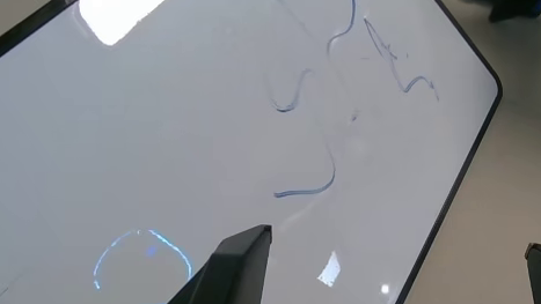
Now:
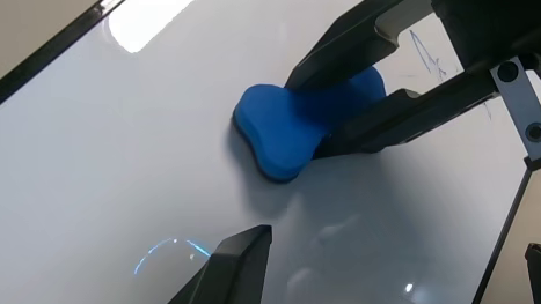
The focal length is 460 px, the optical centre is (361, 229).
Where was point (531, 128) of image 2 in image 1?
moved
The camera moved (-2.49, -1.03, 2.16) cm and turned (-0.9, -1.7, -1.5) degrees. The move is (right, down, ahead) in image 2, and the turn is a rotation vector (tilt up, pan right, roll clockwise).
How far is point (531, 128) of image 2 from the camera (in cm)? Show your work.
Same point in image 1: it moved, so can't triangulate
Estimated depth ≈ 15.5 cm
